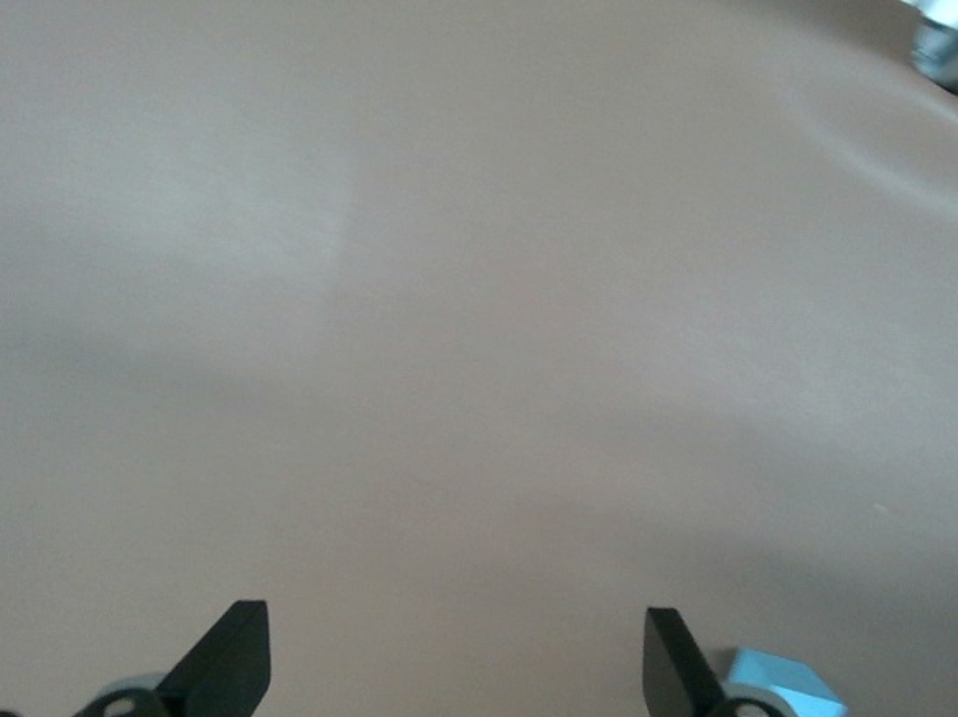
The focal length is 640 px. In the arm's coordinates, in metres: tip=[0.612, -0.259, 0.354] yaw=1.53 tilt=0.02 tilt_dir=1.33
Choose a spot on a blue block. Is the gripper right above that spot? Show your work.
Blue block: at (776, 683)
Where the gripper would land: (477, 439)
Offset right in the image: about 0.231 m
Offset up in the image: about -0.196 m
Image right, in the arm's axes = (cos(yaw), sin(yaw)) = (cos(1.53), sin(1.53)) = (0.041, 0.999)
Image up, in the arm's axes = (-sin(yaw), cos(yaw)) = (-0.999, 0.041)
Move = offset right * image right + offset up * image up = 0.231 * (0.041, 0.999) + (-0.196) * (-0.999, 0.041) = (0.205, 0.223) m
Target = tip + move = (0.612, -0.259) + (0.205, 0.223) = (0.817, -0.036) m
Length of the move = sqrt(0.205^2 + 0.223^2) = 0.303 m
Lined up (within 0.02 m)? 0.303 >= 0.02, so no
